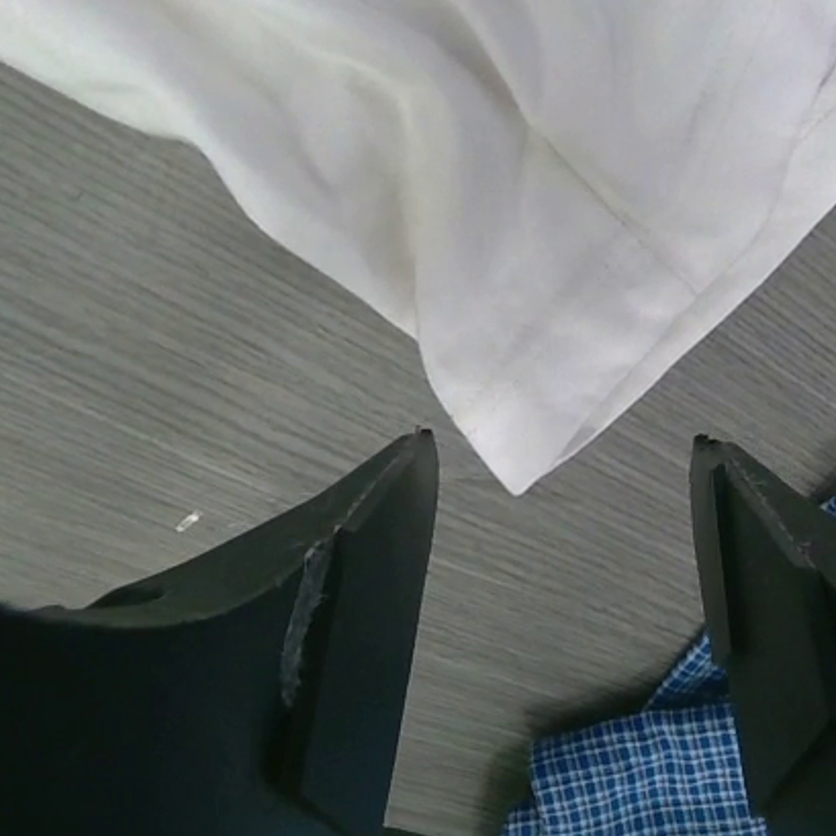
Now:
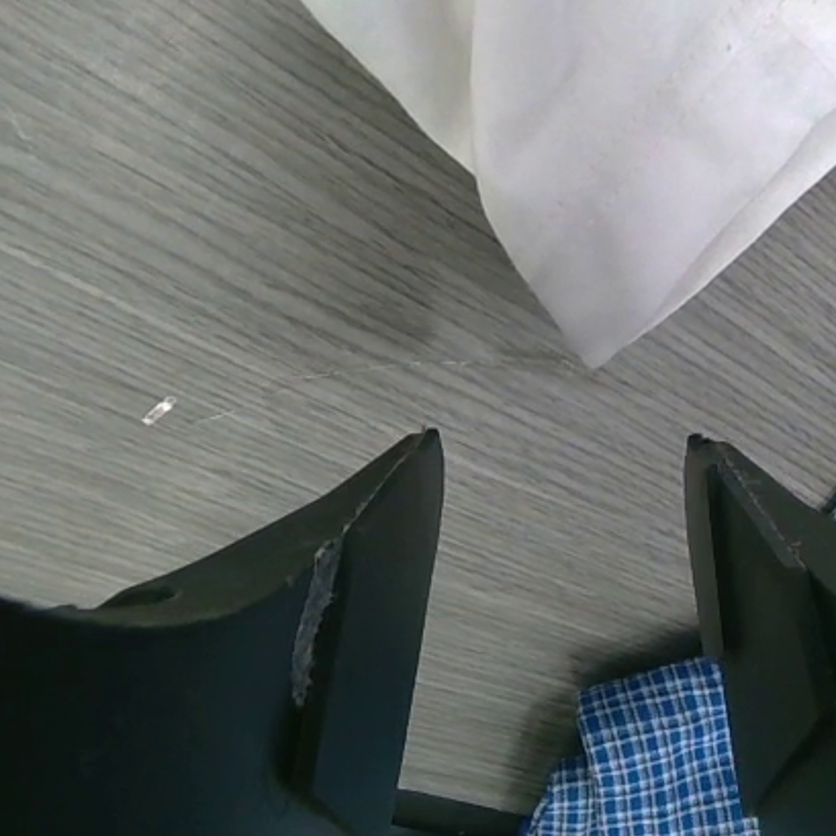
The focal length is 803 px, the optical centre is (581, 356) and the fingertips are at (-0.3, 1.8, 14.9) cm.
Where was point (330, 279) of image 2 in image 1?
[320, 423]
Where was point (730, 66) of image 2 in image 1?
[610, 276]
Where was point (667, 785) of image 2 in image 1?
[604, 825]
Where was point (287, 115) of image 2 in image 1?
[285, 311]
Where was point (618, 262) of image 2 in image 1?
[536, 412]
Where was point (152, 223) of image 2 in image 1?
[186, 388]
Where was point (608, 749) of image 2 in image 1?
[553, 792]
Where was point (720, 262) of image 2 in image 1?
[620, 407]
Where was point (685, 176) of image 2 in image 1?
[582, 353]
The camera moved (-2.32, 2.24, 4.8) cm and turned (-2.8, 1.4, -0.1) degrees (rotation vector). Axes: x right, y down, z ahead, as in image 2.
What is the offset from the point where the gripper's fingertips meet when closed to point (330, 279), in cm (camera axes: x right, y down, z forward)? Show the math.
In image 1: (320, 423)
Lens distortion: small
Corrected for the turn = (320, 423) rotated by (2.8, -1.4, 0.1) degrees = (299, 384)
Disparity in y = 384 - 279 = 105 px
Pixels from centre = 384 - 356 = 28 px
Depth = (focal length * move down - pixels from centre * move ahead) / disparity = (803 * 2.24 - 28 * 4.8) / 105 = (1798.72 - 134.4) / 105 = 1664.32 / 105 = 15.9 cm
Right of the camera = (x - centre x) * depth / focal length = (330 - 581) * 15.9 / 803 = -5.0 cm
Down from the camera = (y - centre y) * depth / focal length = (279 - 356) * 15.9 / 803 = -1.5 cm
Offset = (right, down, depth) - fingertips = (-5.0, -1.5, 15.9) - (-0.3, 1.8, 14.9) = (-4.7, -3.3, 1.0) cm
Would closing now pinch that exact spot? no
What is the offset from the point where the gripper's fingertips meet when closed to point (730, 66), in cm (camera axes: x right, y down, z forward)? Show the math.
In image 1: (610, 276)
Lens distortion: small
Corrected for the turn = (610, 276) rotated by (2.8, -1.4, 0.1) degrees = (591, 236)
Disparity in y = 236 - 66 = 170 px
Pixels from centre = 236 - 356 = -120 px
Depth = (focal length * move down - pixels from centre * move ahead) / disparity = (803 * 2.24 - (-120) * 4.8) / 170 = (1798.72 - (-576)) / 170 = 2374.72 / 170 = 14.0 cm
Right of the camera = (x - centre x) * depth / focal length = (730 - 581) * 14.0 / 803 = 2.6 cm
Down from the camera = (y - centre y) * depth / focal length = (66 - 356) * 14.0 / 803 = -5.1 cm
Offset = (right, down, depth) - fingertips = (2.6, -5.1, 14.0) - (-0.3, 1.8, 14.9) = (2.9, -6.9, -0.9) cm
Would closing now pinch that exact spot? no
